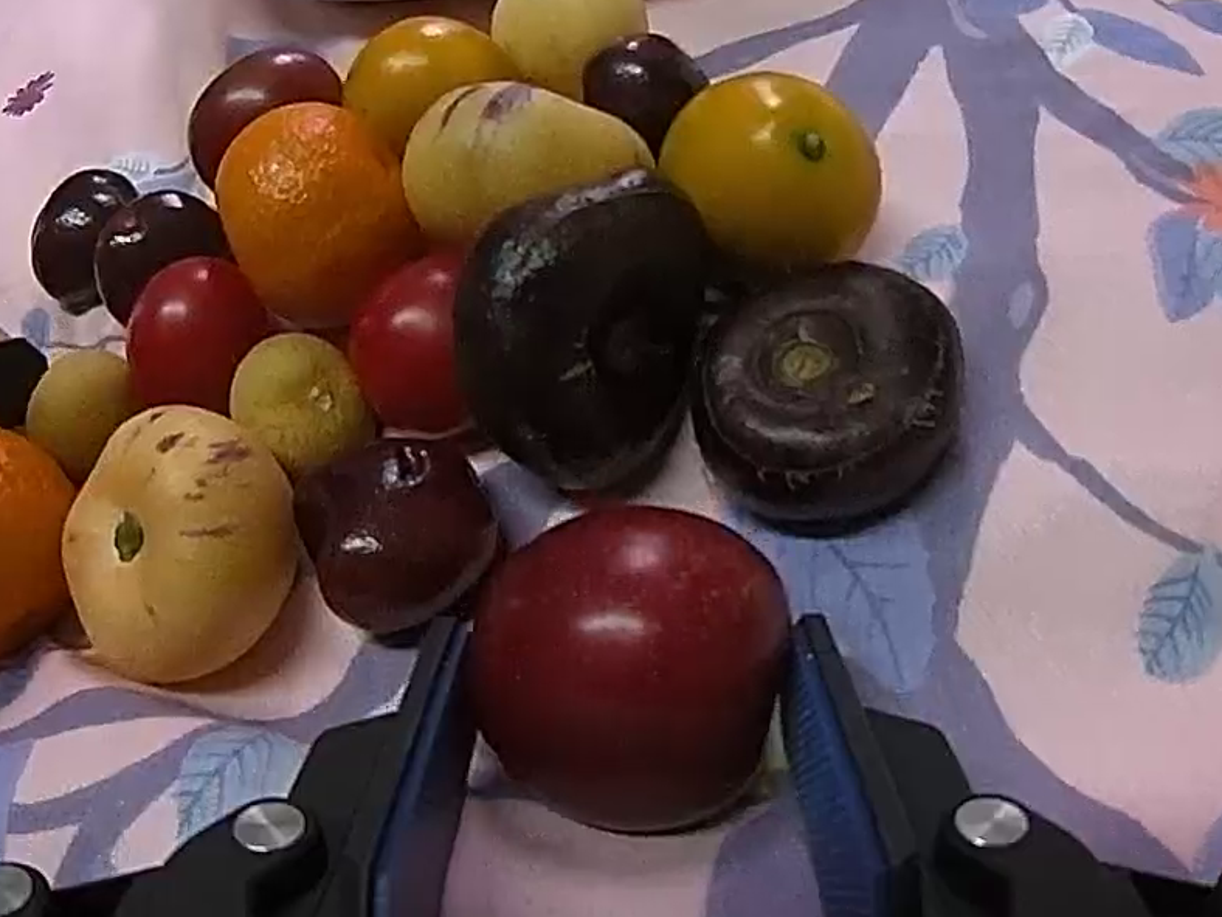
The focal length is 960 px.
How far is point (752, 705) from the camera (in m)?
0.102
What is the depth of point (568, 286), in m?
0.133
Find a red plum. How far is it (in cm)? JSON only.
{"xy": [630, 661], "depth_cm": 10.0}
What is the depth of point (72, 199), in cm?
20.5
